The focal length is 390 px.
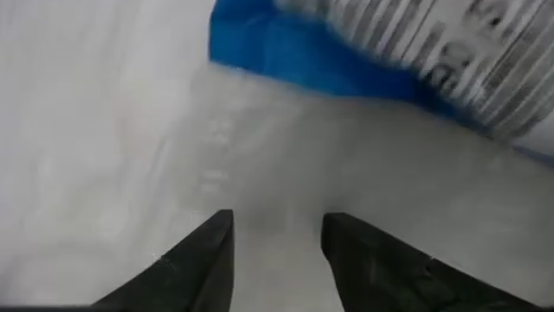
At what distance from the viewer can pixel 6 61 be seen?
105mm

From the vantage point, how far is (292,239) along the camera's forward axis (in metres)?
0.106

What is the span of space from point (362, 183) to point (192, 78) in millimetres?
52

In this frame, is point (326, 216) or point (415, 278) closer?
point (415, 278)

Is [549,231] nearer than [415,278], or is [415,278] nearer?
[415,278]

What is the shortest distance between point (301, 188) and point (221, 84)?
0.034 metres

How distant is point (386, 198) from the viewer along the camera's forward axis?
10.0cm

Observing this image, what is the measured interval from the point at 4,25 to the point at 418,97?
0.113 meters

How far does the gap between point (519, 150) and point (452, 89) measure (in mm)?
23

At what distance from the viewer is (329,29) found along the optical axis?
3.58 inches

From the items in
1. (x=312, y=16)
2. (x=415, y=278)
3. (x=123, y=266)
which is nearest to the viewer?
(x=415, y=278)

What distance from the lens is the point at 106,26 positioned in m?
0.100

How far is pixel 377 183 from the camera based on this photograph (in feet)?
0.325

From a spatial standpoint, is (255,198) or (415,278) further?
(255,198)

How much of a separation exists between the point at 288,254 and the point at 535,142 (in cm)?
6.5

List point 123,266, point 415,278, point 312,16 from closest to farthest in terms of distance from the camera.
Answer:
point 415,278
point 312,16
point 123,266

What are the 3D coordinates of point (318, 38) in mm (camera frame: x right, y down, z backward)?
(10, -28, -92)

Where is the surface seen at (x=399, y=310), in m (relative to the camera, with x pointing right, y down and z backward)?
(0.021, 0.027, -0.069)

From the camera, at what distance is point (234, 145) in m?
0.102

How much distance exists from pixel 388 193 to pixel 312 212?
0.020 metres

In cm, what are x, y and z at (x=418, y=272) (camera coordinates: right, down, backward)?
(2.5, 2.1, -7.0)

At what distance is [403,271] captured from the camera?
0.229 feet

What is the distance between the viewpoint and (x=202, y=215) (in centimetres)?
10.8
